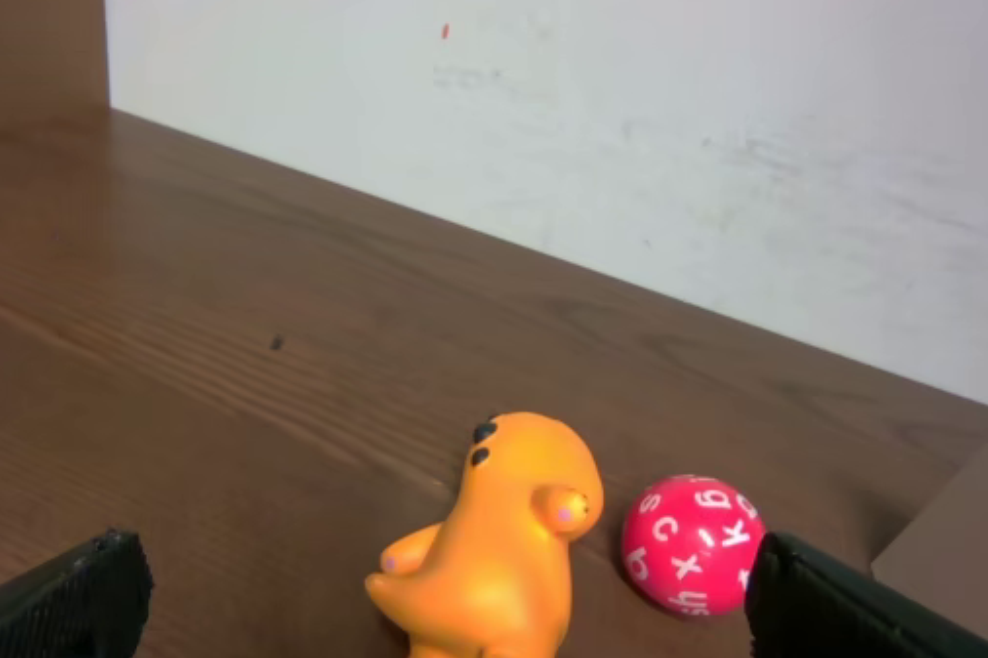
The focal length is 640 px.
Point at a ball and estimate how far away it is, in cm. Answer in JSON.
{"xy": [696, 530], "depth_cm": 28.2}
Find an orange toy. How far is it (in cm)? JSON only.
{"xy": [475, 584], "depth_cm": 22.1}
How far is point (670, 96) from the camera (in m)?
0.519
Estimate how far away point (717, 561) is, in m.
0.277
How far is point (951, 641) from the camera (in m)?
0.062
